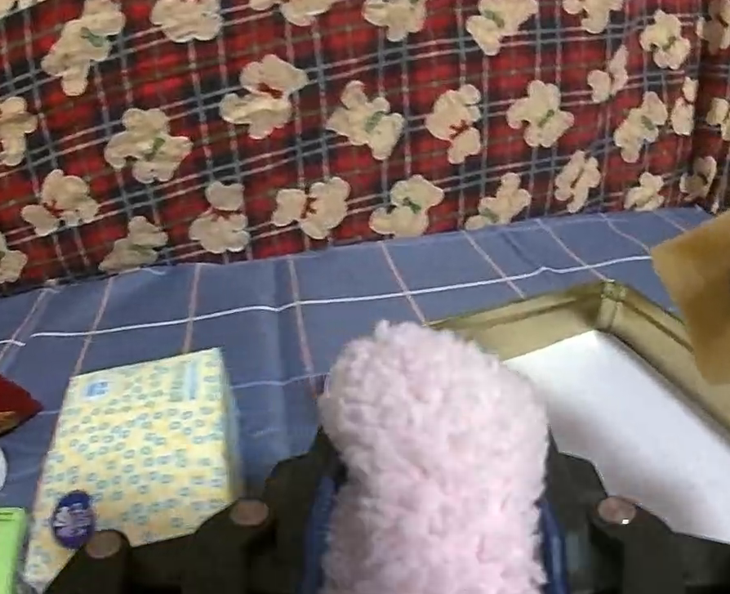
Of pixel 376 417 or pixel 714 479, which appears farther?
pixel 714 479

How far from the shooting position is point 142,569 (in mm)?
71

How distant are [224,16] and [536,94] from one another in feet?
1.03

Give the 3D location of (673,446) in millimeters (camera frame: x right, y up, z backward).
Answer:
(168, -85, -230)

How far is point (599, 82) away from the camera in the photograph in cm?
45.8

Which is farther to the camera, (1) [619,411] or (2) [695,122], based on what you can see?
(2) [695,122]

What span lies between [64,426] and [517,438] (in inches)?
8.50

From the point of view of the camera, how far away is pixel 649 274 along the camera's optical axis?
41.9 centimetres

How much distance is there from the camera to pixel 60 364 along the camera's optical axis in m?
0.34

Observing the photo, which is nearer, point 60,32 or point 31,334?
point 60,32

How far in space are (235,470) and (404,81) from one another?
0.37 metres

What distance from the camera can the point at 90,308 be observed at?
40.1cm

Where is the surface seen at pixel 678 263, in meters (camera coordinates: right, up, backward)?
(0.101, 0.011, -0.139)

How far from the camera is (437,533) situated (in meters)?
0.07

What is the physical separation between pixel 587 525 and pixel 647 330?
25.7cm

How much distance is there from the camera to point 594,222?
0.52 metres

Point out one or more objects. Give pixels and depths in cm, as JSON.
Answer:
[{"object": "yellow tissue pack", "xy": [144, 443], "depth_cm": 19.6}, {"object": "blue checked tablecloth", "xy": [251, 305], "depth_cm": 40.1}]

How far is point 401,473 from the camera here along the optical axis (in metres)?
0.08
